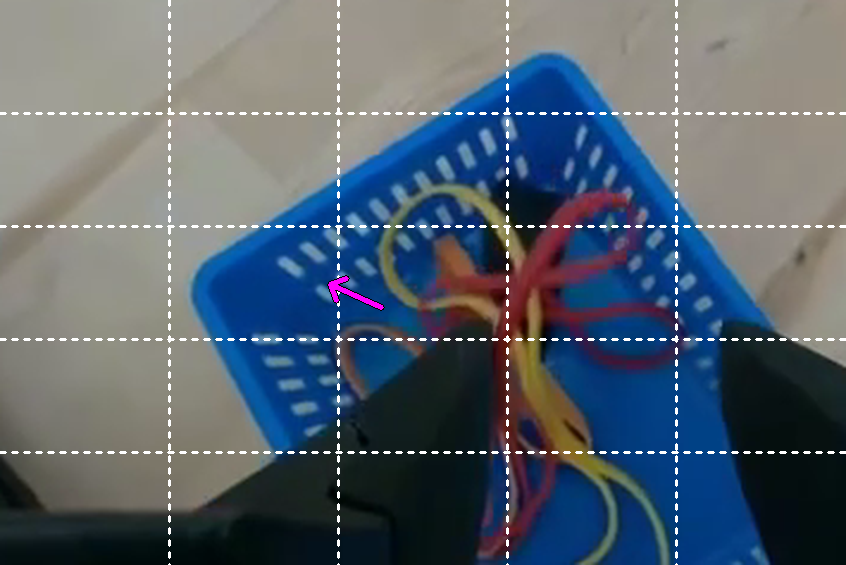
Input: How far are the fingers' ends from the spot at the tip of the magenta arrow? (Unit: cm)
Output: Straight-line range from the fingertips to the spot at the tip of the magenta arrow: 13.8 centimeters.
